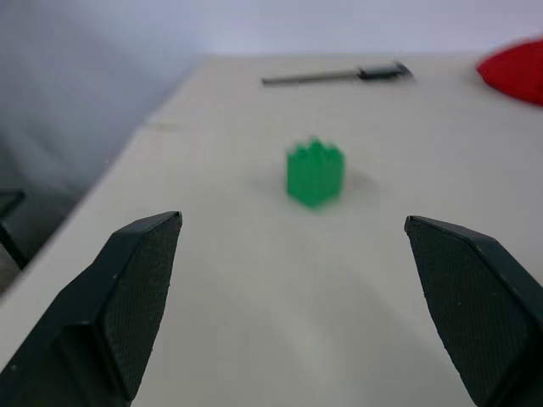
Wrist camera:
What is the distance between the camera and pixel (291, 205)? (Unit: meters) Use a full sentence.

The distance between the lens and pixel (291, 205) is 0.255 meters.

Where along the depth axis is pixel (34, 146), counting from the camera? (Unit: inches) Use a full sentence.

The estimated depth of pixel (34, 146) from the camera is 31.9 inches.

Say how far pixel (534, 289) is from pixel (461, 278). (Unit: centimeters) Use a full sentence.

Measured in 3D, the distance from pixel (534, 289) to pixel (461, 278) is 1.4 centimeters.

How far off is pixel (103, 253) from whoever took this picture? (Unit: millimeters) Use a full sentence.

Along the camera's viewing axis, pixel (103, 253) is 70 millimeters out.

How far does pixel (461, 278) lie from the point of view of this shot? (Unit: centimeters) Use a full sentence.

The distance between the lens and pixel (461, 278) is 7.5 centimeters.

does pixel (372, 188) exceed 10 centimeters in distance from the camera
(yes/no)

yes

